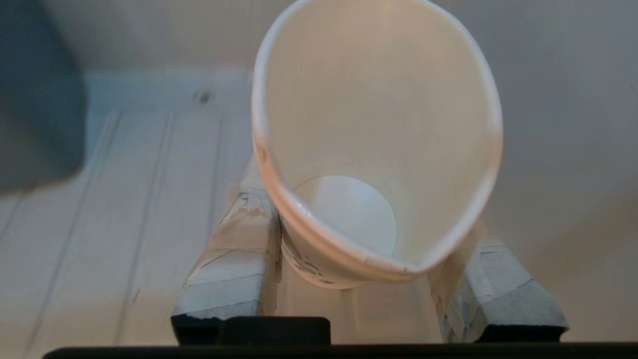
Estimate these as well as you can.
distance camera the spot at <342, 118>
Options: 4 cm | 8 cm | 15 cm | 2 cm
15 cm
